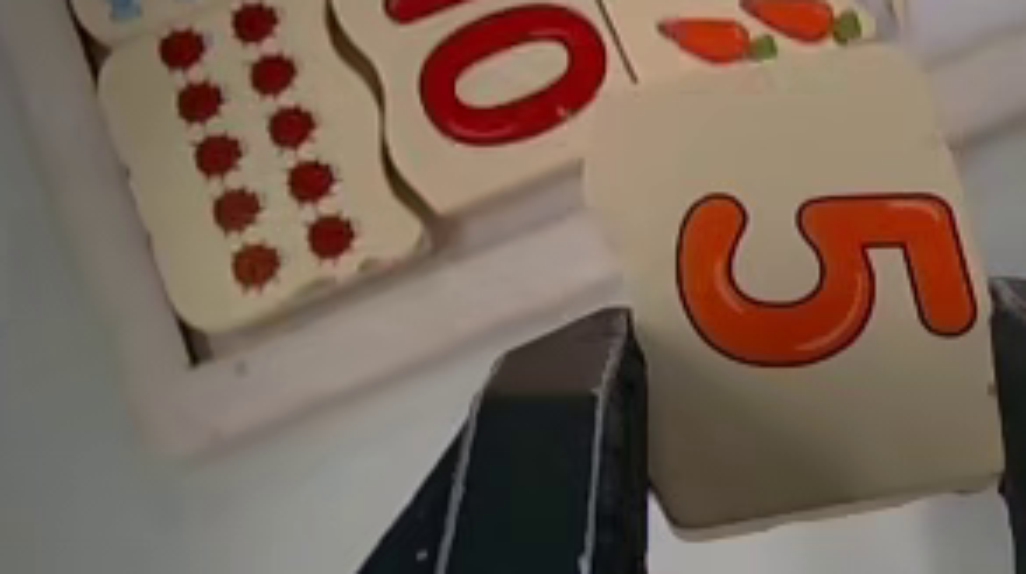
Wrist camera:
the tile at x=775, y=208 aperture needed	2.5 centimetres
